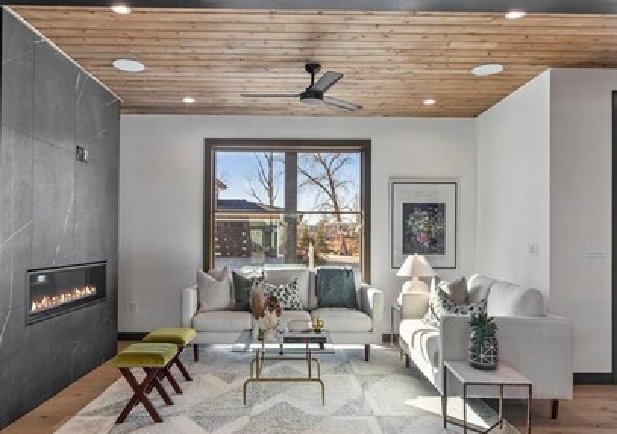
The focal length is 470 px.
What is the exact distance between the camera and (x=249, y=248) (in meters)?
5.86

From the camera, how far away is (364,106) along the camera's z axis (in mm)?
5481

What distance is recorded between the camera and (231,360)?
465 centimetres

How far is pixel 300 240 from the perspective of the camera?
589 cm

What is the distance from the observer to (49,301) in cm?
367

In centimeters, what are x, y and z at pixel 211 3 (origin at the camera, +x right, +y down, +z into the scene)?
(-48, -104, 244)

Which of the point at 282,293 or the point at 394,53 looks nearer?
the point at 394,53

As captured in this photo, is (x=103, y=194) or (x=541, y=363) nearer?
(x=541, y=363)

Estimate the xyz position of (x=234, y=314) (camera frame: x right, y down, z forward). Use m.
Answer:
(-0.75, 1.00, 4.70)

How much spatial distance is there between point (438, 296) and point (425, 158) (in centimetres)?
221

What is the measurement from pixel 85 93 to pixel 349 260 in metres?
3.40

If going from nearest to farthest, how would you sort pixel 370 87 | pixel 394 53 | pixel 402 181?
pixel 394 53 < pixel 370 87 < pixel 402 181

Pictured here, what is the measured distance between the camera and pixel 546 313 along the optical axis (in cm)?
364

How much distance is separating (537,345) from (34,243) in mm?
3630

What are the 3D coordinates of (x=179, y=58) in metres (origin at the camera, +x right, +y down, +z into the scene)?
(-1.09, -1.31, 4.08)

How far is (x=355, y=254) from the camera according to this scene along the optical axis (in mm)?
5902

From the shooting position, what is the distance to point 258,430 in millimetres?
2908

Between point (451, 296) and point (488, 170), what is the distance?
6.24 ft

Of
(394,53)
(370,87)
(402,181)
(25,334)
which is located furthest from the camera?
(402,181)

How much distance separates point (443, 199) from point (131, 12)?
158 inches

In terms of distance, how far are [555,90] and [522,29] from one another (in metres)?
0.96

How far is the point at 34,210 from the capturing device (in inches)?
133
